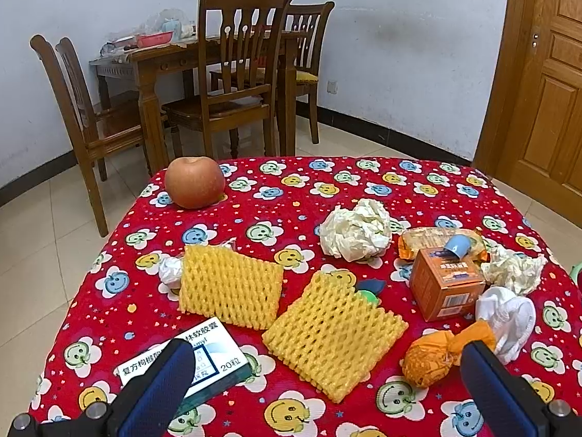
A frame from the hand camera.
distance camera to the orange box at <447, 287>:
23.0 centimetres
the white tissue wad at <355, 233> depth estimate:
29.2 centimetres
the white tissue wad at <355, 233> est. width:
4.7 centimetres
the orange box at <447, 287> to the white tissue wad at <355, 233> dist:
10.1 centimetres
